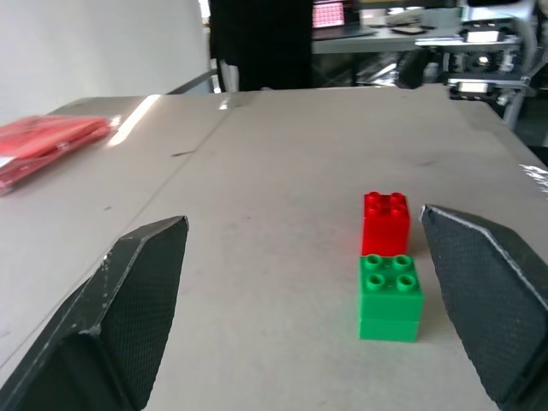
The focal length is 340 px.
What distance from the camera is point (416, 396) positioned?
16.0 cm

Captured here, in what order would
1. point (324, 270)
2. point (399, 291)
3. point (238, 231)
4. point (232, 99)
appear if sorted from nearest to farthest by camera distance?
point (399, 291) → point (324, 270) → point (238, 231) → point (232, 99)

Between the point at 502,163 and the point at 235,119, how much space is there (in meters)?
0.36

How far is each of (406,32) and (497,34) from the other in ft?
2.86

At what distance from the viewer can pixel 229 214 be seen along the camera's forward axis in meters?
0.30

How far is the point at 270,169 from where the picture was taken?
0.37 m

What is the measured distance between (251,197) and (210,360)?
0.550 feet

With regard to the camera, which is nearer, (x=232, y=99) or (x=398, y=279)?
(x=398, y=279)

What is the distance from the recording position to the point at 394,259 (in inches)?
7.37

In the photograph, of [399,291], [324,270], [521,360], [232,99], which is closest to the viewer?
[521,360]

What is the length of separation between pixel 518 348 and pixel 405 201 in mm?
176

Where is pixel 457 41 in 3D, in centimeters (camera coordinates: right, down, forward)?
(14.0, -12.6, 25.5)

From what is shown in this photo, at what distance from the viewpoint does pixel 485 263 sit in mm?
72

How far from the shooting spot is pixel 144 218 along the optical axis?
1.023ft

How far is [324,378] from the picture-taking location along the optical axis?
17.3cm

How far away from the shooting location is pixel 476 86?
10.84 inches

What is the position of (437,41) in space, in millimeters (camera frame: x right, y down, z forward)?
(128, -129, 263)

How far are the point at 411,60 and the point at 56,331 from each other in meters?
0.28

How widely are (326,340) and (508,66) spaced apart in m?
0.25

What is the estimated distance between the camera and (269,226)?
285 millimetres

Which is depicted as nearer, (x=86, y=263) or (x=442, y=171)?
(x=86, y=263)

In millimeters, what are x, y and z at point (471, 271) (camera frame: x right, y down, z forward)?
(45, 15, 77)
